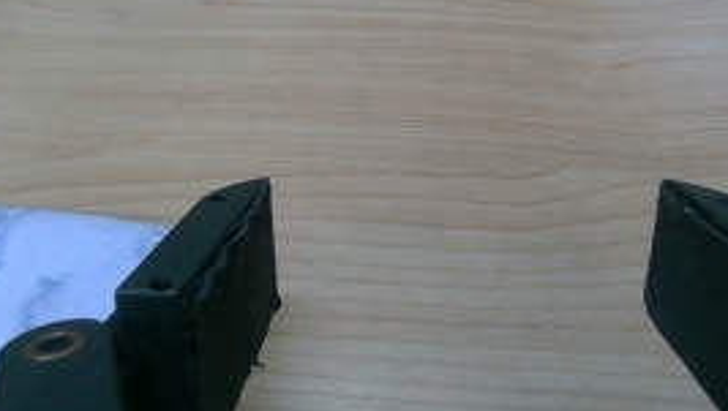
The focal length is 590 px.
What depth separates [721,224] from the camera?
3.02 inches

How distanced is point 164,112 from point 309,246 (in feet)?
0.283

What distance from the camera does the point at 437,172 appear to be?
17.9 cm

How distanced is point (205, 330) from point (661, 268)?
67 mm

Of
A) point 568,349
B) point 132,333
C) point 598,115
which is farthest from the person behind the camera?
point 598,115

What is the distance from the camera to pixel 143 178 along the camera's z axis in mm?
201

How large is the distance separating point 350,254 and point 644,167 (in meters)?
0.089

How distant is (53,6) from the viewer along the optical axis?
11.05 inches

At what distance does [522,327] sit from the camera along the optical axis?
14.4 cm

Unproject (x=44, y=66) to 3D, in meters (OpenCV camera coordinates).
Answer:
(-0.130, -0.058, 0.251)

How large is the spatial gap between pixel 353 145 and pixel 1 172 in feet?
0.407

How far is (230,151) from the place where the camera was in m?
0.201

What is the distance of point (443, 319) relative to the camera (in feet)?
0.491

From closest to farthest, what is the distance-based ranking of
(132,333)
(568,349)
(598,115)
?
(132,333) < (568,349) < (598,115)

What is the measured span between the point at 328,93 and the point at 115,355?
0.153m

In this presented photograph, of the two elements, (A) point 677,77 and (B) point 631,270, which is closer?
(B) point 631,270

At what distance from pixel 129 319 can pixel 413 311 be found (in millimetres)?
93

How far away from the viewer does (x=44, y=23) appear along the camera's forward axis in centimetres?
27.3

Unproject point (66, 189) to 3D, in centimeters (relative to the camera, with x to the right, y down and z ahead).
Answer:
(-9.8, -0.6, 20.4)

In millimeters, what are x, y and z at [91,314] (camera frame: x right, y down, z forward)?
(-49, 19, 111)

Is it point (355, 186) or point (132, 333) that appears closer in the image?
point (132, 333)

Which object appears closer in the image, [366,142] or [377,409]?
[377,409]

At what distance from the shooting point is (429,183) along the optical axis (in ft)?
0.580
